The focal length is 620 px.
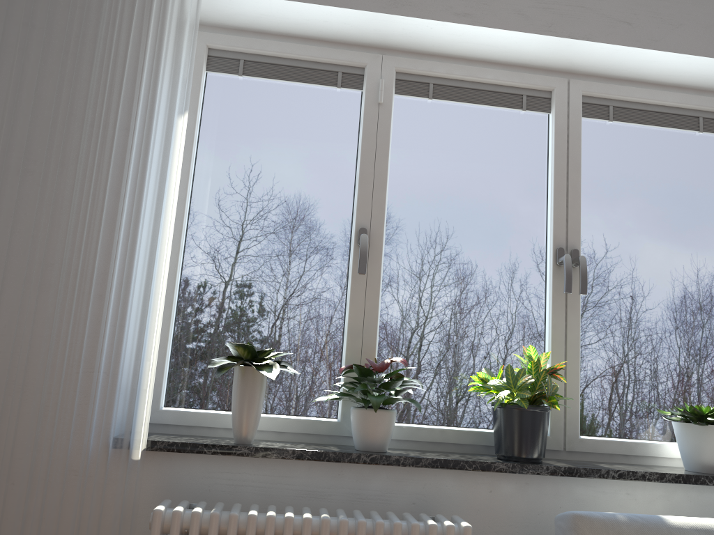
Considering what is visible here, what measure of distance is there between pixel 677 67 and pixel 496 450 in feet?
5.35

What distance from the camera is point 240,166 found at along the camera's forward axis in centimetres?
230

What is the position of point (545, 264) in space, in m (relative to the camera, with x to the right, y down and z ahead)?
(0.72, -0.05, 2.37)

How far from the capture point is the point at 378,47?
7.90 feet

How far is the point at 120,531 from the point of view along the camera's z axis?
68.4 inches

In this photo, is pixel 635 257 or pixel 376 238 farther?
pixel 635 257

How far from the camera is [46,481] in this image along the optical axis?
5.72 feet

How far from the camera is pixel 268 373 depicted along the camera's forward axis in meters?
1.85

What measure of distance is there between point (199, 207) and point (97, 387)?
754 millimetres

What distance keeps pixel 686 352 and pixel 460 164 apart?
1.13m

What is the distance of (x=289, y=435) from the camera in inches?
83.7

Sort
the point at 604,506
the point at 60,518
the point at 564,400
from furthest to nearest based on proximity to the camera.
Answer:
the point at 564,400 → the point at 604,506 → the point at 60,518

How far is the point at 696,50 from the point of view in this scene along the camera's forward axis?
2317 millimetres

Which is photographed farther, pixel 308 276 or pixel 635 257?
pixel 635 257

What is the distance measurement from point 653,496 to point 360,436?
38.3 inches

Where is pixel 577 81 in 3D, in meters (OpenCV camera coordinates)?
(0.89, -0.79, 2.48)

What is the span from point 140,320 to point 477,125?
1.46 meters

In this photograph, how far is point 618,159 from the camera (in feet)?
8.16

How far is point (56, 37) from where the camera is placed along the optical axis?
6.44ft

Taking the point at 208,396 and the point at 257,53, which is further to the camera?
the point at 257,53

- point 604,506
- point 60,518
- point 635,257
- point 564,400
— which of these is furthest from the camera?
point 635,257

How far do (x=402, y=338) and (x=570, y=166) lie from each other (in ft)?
3.11

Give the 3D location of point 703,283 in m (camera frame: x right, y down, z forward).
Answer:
(1.37, 0.02, 2.44)
